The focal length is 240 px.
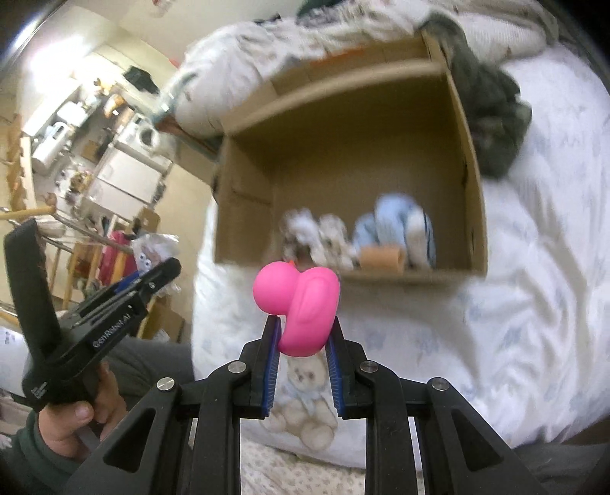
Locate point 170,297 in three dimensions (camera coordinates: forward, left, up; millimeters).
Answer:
(1416, 905, -229)

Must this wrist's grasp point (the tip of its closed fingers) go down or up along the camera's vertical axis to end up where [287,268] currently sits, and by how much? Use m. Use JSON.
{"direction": "up", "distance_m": 0.034}

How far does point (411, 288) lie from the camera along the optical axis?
224 mm

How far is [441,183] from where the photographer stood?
0.740 ft

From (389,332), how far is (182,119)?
0.655 metres

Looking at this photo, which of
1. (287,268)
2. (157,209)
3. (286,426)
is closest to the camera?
(287,268)

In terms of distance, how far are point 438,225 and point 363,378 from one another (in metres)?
0.217

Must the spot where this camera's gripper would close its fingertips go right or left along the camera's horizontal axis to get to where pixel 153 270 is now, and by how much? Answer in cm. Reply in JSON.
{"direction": "left", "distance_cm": 12.7}

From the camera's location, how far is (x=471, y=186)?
0.504ft

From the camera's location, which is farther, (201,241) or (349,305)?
(201,241)

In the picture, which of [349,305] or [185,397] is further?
[349,305]

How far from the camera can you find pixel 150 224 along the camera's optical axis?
6.182 feet

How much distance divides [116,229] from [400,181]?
2.586 m

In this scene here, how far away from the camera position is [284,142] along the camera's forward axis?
30.8cm

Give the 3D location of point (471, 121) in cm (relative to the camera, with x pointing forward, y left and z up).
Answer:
(18.7, -20.3, 17.2)

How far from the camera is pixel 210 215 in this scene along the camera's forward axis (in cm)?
50.6

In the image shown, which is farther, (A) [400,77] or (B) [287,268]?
(A) [400,77]

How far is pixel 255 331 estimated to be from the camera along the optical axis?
325 millimetres

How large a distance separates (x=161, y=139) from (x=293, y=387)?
96.0cm

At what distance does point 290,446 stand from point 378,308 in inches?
8.41

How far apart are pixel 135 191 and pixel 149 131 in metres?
0.858

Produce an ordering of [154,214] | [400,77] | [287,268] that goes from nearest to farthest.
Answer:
[287,268] < [400,77] < [154,214]

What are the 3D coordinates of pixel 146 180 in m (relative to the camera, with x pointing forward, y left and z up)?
(2.213, 1.858, 0.998)

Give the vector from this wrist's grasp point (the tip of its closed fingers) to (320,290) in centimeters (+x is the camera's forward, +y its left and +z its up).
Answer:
(-2.3, -0.7, 2.4)

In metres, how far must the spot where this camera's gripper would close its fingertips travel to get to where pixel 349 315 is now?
0.146

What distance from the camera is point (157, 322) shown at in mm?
1049

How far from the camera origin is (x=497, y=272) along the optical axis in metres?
0.181
